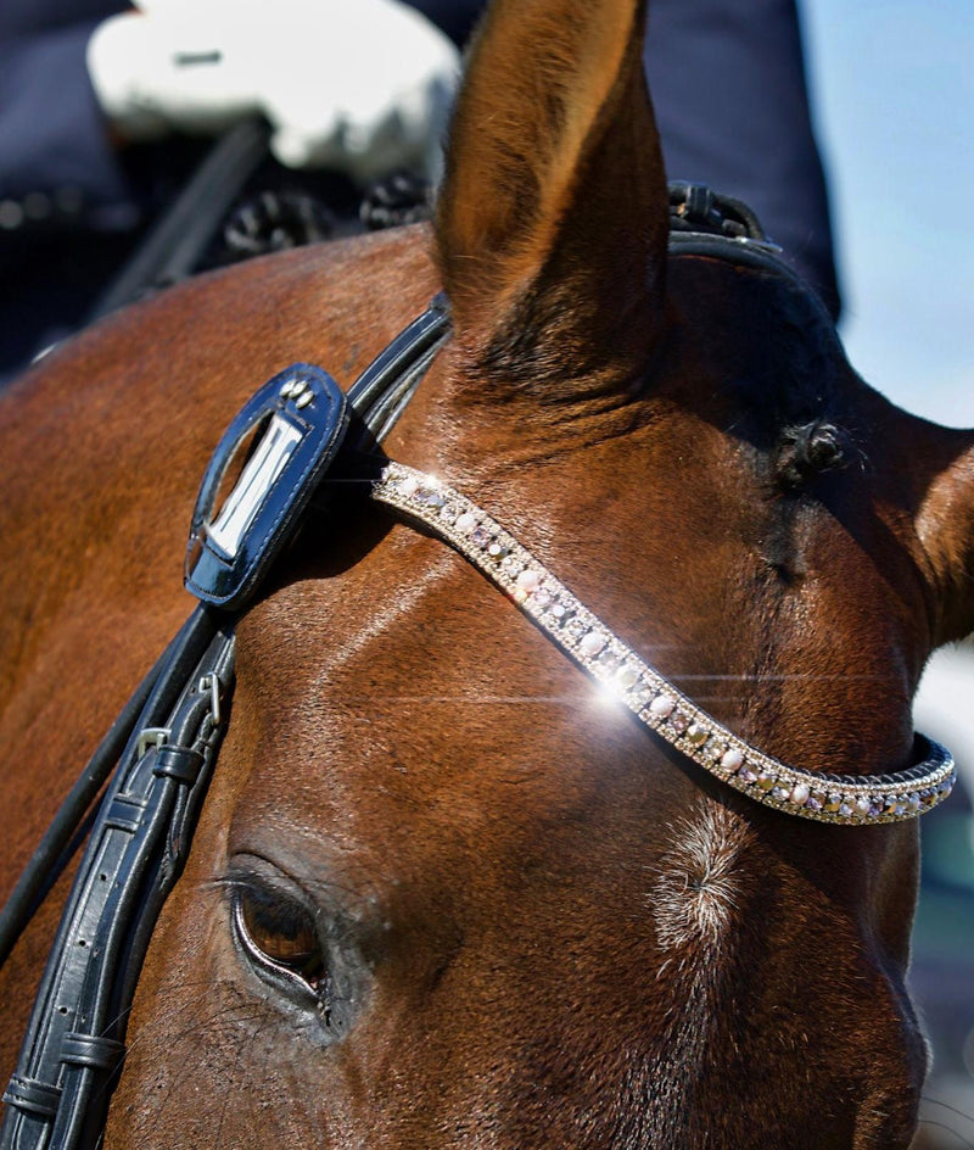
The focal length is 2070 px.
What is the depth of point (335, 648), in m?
0.779
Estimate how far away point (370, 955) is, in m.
0.736
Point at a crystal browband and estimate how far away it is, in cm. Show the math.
Position in the image: (649, 682)
Endpoints: (376, 487), (902, 819)
Apparent size = sqrt((902 - 376)**2 + (819 - 487)**2) = 622 px
Physical size ~ 23.0 cm
Distance = focal length * physical size / apparent size = 2070 * 23.0 / 622 = 76.5 cm
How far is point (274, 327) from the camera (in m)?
0.987
